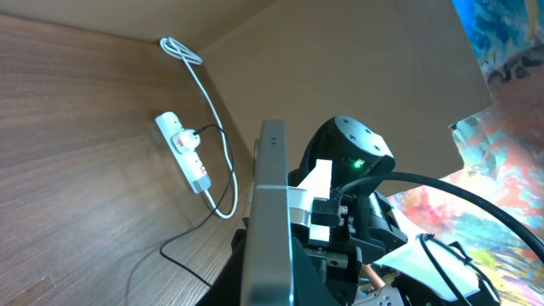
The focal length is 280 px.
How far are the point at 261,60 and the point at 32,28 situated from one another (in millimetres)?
634

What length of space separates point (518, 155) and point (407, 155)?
2.019 metres

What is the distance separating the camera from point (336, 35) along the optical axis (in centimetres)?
89.1

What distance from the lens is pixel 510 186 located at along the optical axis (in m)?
2.282

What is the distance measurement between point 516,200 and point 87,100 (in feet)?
9.904

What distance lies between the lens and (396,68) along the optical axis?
34.45 inches

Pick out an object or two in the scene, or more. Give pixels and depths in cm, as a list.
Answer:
- socket [182, 152]: 62.8 cm
- white lead [182, 51]: 86.5 cm
- phone [272, 204]: 8.0 cm

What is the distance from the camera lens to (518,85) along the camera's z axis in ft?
6.991

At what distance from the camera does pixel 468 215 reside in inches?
91.23

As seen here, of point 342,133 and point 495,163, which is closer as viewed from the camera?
point 342,133

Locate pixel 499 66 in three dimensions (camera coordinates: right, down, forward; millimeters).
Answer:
(1780, -681, 2136)

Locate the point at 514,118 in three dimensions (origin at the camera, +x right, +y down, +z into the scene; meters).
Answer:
(1.943, -0.281, 2.185)

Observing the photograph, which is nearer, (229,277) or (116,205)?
(229,277)

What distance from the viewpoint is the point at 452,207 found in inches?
92.15

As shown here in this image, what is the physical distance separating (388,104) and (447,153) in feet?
0.845

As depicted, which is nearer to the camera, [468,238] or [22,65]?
[22,65]

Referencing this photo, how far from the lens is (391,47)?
864 millimetres

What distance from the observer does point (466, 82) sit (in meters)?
0.844
